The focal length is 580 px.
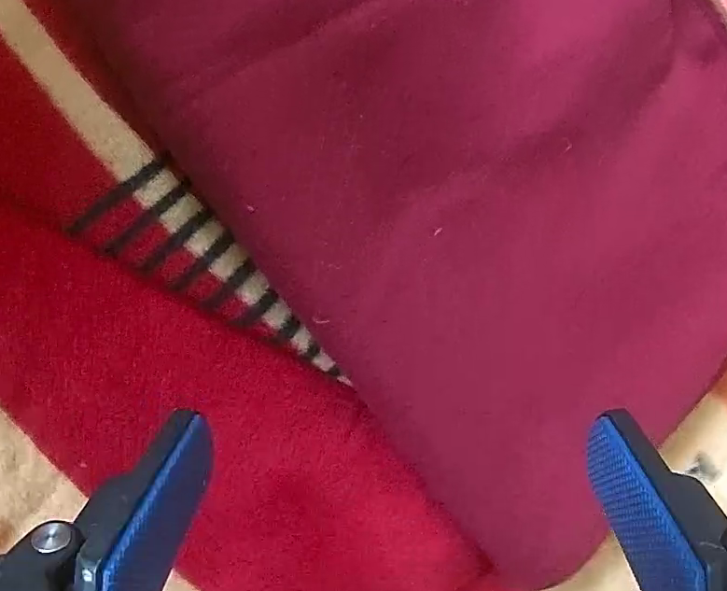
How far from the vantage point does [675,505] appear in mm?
78

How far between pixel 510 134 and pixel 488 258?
4.2cm

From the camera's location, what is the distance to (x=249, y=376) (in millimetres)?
149

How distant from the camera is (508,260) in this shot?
18.0cm

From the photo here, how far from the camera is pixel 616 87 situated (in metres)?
0.204

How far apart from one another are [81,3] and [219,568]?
15.2 cm

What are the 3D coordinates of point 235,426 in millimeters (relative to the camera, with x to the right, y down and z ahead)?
(-33, 34, 145)

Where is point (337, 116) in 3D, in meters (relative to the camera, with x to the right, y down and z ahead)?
(-0.008, -0.050, 0.157)

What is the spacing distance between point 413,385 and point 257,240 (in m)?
0.060

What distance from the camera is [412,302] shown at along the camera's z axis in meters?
0.165

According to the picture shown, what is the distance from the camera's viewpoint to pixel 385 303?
0.525ft

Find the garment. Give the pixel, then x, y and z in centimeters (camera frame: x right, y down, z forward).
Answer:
(434,24), at (2.2, -8.6, 16.8)

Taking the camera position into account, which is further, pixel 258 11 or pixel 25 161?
pixel 258 11

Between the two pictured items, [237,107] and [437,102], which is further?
[437,102]

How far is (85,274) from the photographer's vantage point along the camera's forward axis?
0.424 feet

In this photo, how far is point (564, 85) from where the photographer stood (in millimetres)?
192

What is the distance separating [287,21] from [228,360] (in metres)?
0.095
